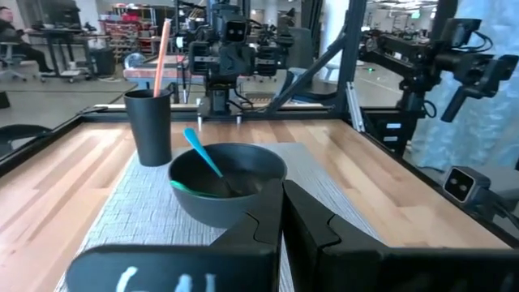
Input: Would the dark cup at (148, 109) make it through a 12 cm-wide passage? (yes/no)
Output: Yes
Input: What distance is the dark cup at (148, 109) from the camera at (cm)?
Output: 44.0
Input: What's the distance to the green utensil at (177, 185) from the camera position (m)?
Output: 0.293
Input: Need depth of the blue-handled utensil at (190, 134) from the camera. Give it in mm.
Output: 391
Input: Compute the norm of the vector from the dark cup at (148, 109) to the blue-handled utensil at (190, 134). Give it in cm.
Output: 10.7
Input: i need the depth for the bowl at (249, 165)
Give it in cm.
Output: 40.7
